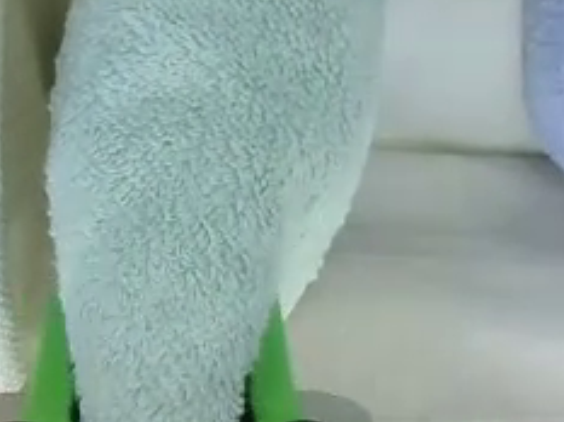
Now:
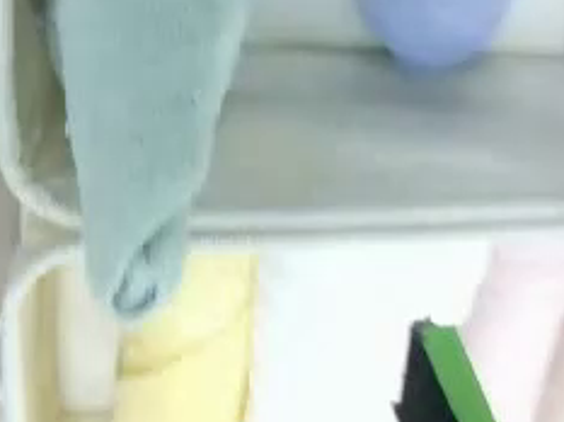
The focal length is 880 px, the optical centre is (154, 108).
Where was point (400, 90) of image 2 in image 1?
[562, 227]
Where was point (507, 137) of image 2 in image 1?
out of view
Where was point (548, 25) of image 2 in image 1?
out of view
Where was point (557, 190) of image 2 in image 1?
out of view
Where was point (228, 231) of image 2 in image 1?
out of view
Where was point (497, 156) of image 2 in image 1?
out of view
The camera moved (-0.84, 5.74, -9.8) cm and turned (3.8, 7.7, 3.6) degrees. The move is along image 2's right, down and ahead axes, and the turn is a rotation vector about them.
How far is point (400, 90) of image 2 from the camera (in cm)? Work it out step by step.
Match in image 1: (562, 227)
Lens distortion: too large to triangulate
Depth ≈ 37.5 cm
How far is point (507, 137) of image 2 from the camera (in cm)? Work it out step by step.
Match in image 1: out of view, so can't triangulate
Depth ≈ 34.0 cm
